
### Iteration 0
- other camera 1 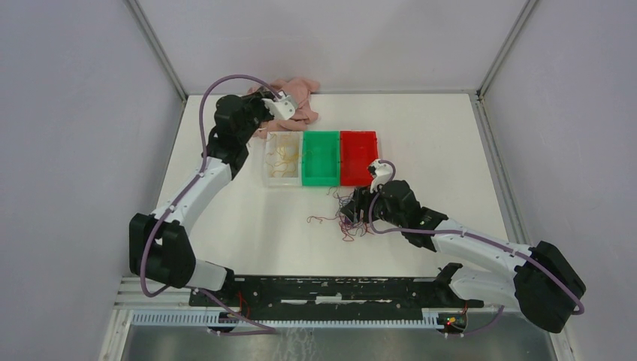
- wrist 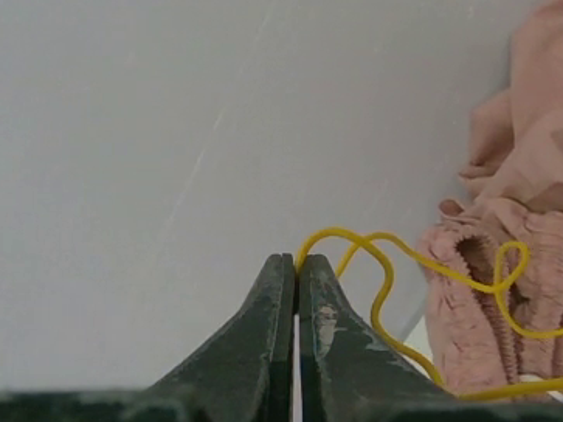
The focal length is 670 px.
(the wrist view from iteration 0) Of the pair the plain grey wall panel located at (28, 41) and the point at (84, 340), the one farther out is the point at (84, 340).

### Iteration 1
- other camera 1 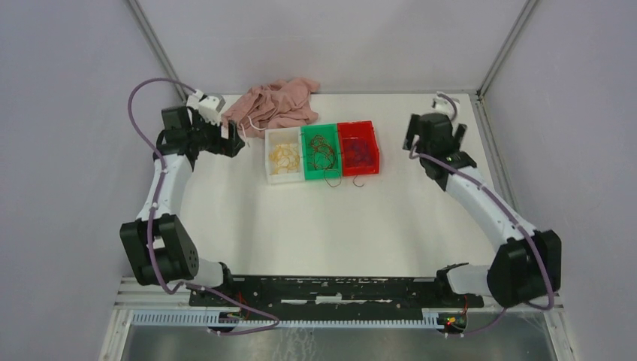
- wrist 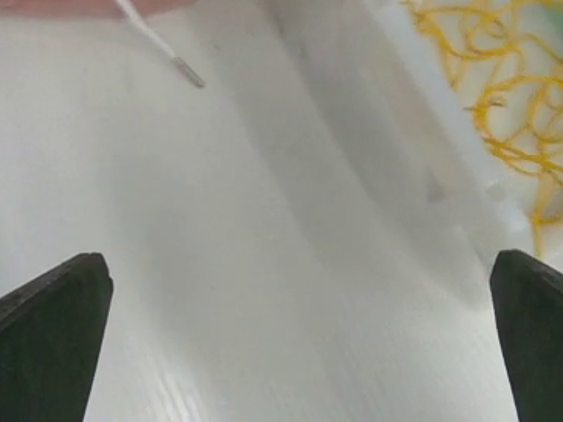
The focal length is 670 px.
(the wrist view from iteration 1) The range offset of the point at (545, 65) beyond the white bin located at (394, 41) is 0.08 metres.
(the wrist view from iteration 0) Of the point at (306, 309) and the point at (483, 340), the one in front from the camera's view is the point at (306, 309).
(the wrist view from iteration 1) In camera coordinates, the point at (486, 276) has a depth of 0.33 metres.
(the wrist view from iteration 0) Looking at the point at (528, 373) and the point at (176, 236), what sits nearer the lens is the point at (528, 373).
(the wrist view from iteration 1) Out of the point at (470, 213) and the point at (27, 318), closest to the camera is the point at (27, 318).
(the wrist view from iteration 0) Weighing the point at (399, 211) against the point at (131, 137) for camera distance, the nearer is the point at (131, 137).
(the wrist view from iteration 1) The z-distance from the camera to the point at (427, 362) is 0.32 metres.
